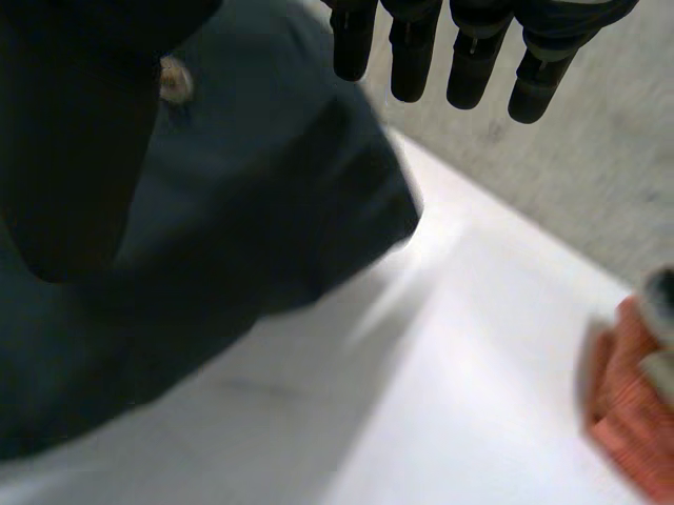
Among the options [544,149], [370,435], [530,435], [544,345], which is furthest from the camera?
[544,149]

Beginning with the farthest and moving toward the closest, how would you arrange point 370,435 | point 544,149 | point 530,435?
point 544,149, point 530,435, point 370,435

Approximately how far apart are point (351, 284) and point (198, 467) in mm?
141

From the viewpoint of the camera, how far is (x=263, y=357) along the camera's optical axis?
185mm

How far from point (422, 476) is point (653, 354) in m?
0.143

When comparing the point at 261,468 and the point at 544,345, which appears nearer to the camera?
the point at 261,468

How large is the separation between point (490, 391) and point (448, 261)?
128 mm

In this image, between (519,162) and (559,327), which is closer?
(559,327)

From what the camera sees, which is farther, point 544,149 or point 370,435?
point 544,149

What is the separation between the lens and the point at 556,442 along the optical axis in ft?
0.745

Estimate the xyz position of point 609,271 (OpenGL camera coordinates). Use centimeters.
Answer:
(36.8, -3.0, -55.0)

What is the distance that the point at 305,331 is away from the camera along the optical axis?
0.208m

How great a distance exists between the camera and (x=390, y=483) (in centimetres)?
16.4

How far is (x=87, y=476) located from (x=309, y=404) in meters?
0.083

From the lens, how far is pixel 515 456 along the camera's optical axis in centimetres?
20.5

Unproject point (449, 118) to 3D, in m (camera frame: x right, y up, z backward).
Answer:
(0.164, 0.185, -0.586)

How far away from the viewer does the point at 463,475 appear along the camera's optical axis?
0.600 ft

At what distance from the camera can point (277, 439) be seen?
0.519 ft

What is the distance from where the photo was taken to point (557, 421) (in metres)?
0.242

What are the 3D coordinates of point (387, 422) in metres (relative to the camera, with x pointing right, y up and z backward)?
(0.024, -0.078, -0.187)

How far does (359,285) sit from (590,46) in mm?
450

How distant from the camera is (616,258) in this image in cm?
54.1

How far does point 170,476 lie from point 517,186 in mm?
559
